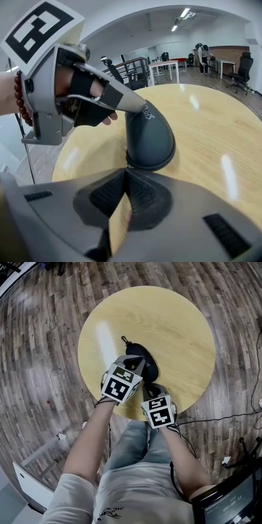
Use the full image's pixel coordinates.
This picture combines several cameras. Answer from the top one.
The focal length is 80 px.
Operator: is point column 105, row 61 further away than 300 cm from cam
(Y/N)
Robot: N
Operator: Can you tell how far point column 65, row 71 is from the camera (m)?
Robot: about 0.068 m
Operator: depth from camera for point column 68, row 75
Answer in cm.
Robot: about 7.1 cm
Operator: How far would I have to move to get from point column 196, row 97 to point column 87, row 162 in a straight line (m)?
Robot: about 0.360 m
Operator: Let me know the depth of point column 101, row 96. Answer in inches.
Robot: about 3.8 in
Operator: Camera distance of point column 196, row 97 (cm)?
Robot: about 22.6 cm
